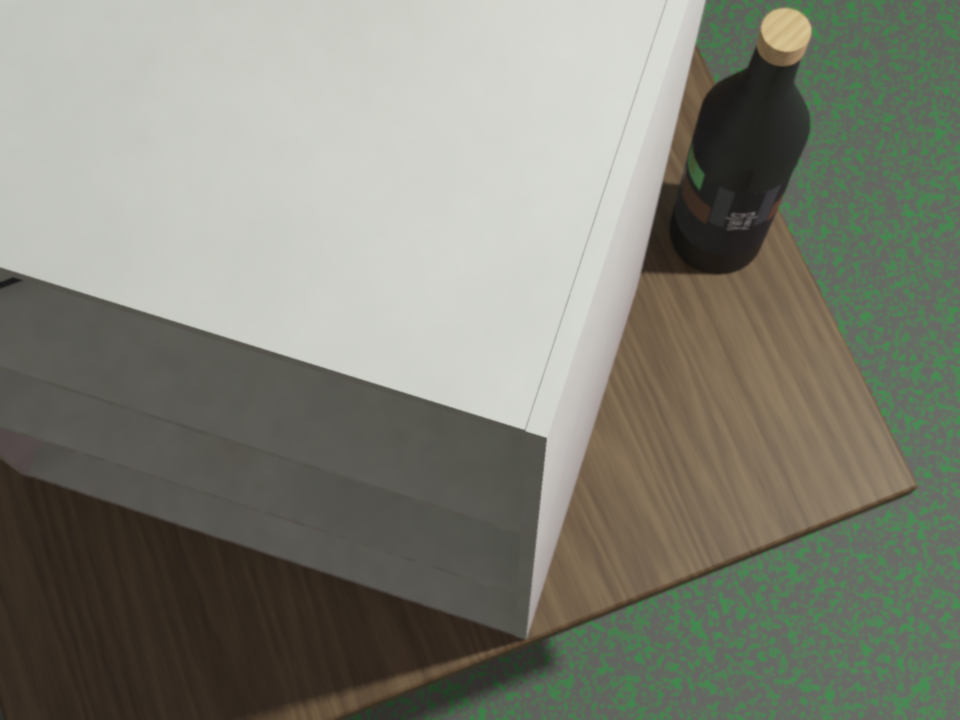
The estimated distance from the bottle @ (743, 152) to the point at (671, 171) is 21.7 cm.
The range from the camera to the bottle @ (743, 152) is 94.8 cm.
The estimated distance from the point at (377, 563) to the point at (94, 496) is 22.3 cm.
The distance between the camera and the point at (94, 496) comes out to 107.8 cm.
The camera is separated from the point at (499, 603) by 104.5 cm.
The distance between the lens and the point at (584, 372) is 66.0 cm.
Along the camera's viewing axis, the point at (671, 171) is 116.3 cm out.
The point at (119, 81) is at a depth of 56.9 cm.
